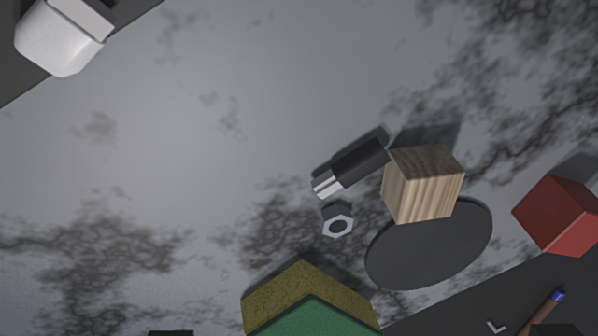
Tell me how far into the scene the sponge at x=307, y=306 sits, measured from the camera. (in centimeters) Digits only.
28.4
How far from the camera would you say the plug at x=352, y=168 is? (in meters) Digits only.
0.244
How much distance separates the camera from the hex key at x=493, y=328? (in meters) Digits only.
0.442
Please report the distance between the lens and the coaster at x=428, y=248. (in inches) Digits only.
12.8
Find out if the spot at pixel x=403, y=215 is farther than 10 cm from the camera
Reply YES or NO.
YES.
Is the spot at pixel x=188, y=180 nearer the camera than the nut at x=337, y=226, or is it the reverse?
spot at pixel x=188, y=180
